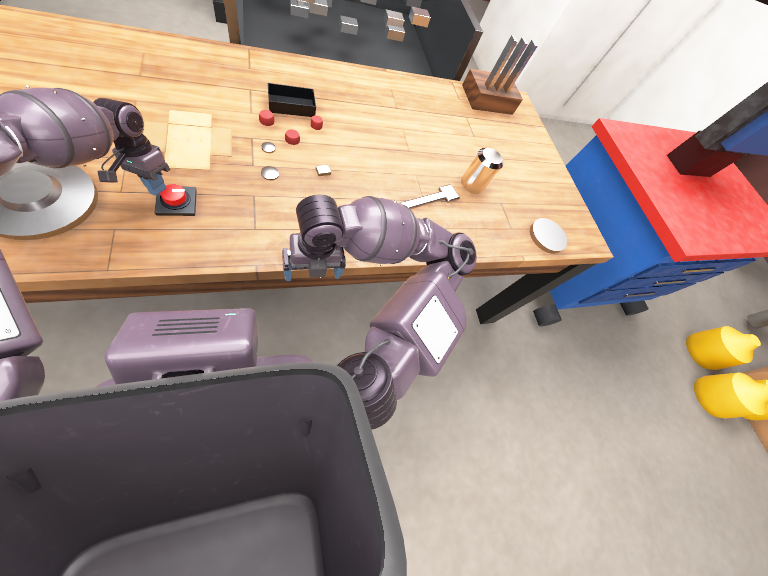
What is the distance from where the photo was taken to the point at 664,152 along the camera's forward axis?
161.2 centimetres

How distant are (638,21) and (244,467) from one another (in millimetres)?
3809

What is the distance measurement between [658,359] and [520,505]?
1.529 meters

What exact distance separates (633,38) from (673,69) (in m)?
0.513

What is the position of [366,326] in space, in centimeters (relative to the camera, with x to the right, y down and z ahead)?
(-9.7, 21.4, 175.0)

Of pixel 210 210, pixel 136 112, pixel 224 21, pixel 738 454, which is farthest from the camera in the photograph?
pixel 224 21

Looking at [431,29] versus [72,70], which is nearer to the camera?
[72,70]

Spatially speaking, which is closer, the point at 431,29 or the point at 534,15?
the point at 431,29

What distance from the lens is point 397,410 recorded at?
63.13 inches

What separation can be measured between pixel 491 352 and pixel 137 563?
5.885ft

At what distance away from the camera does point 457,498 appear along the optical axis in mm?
1505

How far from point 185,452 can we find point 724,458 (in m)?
3.054

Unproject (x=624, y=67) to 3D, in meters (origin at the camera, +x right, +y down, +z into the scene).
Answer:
(2.163, -1.983, 2.837)

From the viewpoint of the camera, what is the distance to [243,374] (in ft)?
1.045

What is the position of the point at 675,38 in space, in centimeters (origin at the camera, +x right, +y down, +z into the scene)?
(247.0, -211.4, 267.3)

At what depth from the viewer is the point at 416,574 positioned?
133.9 centimetres

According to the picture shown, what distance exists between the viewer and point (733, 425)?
214.8 cm

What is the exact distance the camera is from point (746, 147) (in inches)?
53.53

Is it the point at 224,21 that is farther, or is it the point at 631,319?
the point at 224,21

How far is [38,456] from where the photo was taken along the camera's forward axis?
28.3cm

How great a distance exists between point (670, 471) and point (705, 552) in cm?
38.7

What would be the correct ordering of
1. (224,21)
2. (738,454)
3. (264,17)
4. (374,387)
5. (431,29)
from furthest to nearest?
(224,21) → (738,454) → (431,29) → (264,17) → (374,387)

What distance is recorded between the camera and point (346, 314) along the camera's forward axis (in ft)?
5.738
